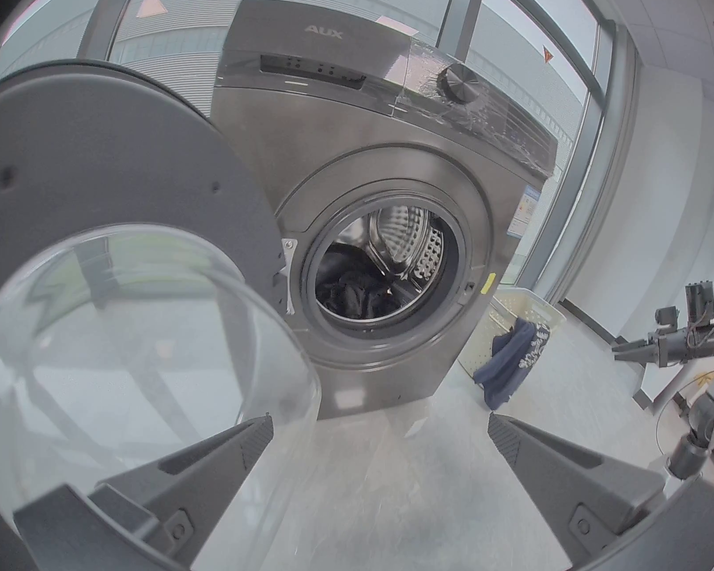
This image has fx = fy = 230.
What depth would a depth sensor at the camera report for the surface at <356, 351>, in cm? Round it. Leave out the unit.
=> 48
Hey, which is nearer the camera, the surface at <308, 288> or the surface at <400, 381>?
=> surface at <308, 288>
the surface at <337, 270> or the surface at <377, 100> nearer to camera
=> surface at <377, 100>
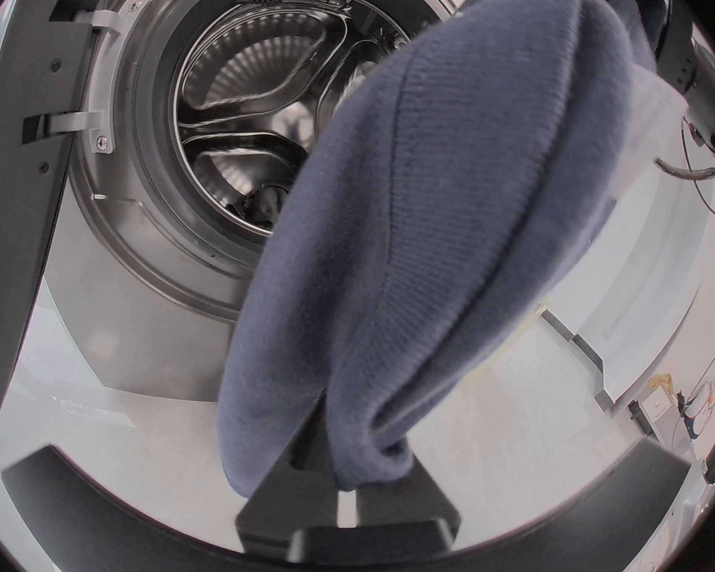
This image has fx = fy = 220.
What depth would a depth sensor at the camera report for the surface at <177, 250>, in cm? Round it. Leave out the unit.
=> 16
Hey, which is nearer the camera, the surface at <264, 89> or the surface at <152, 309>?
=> surface at <152, 309>
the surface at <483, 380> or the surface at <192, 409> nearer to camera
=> surface at <192, 409>
